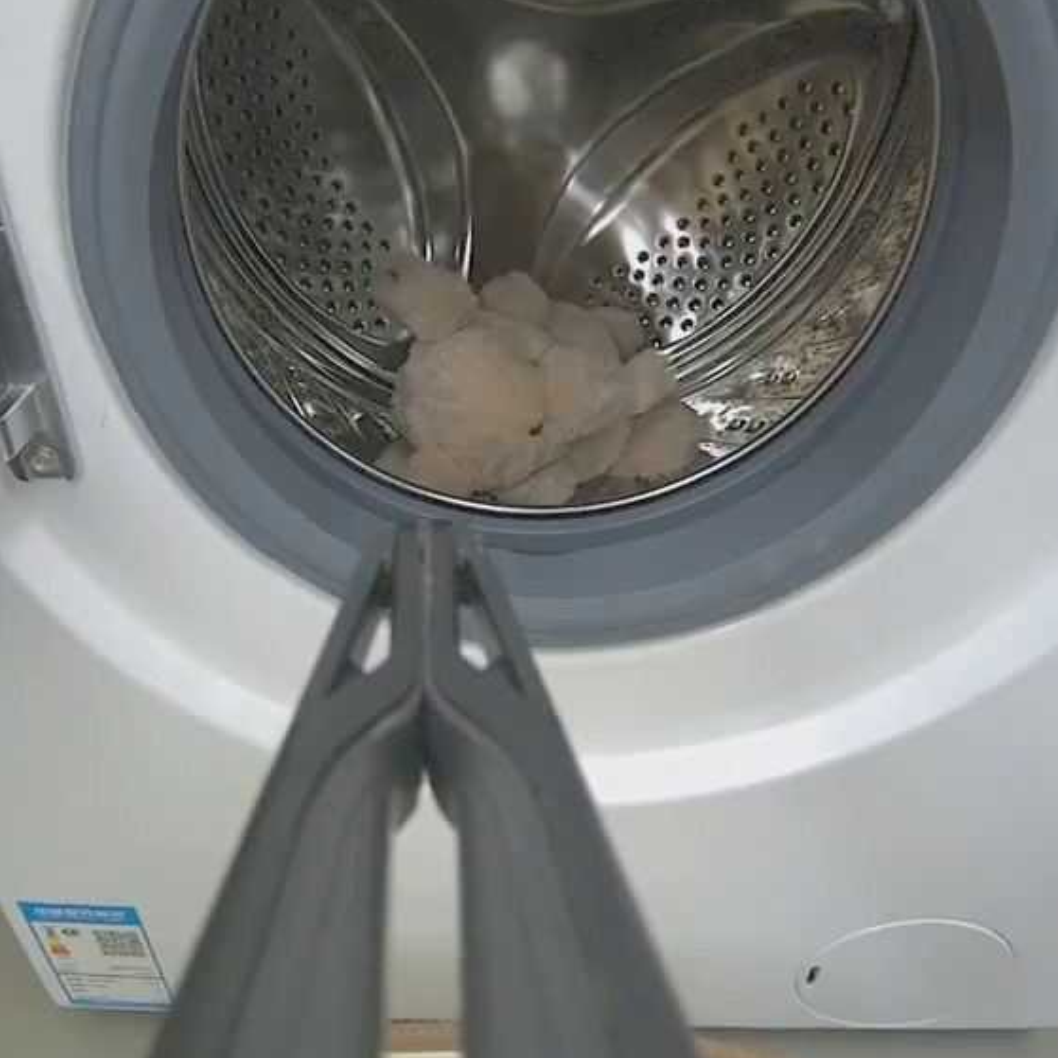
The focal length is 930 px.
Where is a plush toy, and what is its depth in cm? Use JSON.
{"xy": [540, 407], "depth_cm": 56.6}
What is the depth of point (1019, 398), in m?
0.336
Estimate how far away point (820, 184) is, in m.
0.587
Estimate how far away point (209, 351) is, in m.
0.392
